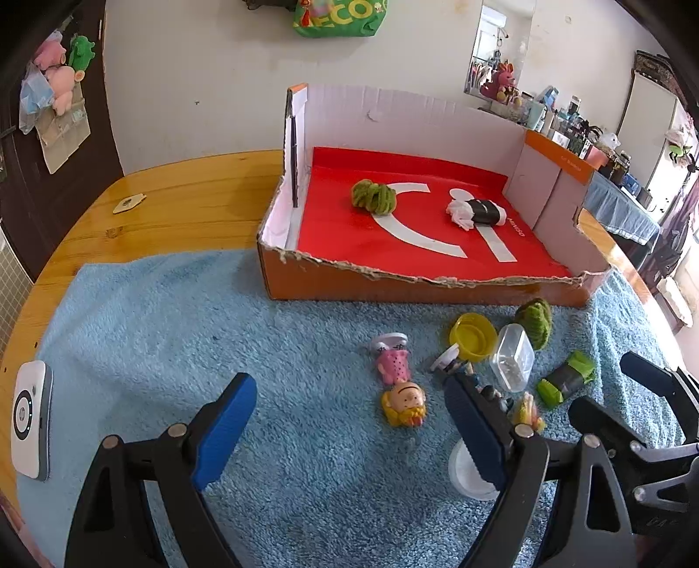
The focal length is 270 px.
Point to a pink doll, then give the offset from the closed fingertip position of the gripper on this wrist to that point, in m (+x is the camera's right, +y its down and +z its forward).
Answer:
(400, 385), offset (0.024, 0.004, -0.008)

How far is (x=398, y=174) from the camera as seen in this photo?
11.52 inches

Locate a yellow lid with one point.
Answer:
(473, 337)

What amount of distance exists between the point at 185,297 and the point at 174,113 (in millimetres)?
1289

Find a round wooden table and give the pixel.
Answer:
(184,197)

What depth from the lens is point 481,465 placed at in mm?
68

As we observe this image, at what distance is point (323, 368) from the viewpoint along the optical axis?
0.140 meters

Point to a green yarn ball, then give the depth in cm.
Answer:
(374, 197), 21.9 cm

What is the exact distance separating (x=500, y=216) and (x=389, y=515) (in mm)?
271

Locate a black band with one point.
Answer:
(476, 212)

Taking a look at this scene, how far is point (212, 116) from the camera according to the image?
2.858ft

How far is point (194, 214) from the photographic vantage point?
231 mm

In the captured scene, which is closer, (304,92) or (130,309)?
(130,309)

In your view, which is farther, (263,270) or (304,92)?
(304,92)

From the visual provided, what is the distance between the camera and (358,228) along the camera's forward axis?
0.215 metres

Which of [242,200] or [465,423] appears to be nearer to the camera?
[465,423]

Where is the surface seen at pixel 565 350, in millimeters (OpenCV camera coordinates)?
(166, 37, 156)

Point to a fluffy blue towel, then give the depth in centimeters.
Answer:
(284, 341), 14.8 centimeters

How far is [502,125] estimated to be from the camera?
0.236 meters

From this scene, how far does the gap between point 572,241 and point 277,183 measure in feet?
1.068

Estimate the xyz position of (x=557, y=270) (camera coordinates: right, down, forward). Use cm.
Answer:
(19.9, -3.1, 20.0)

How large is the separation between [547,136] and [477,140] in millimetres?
1070

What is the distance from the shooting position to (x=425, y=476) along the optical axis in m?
0.107
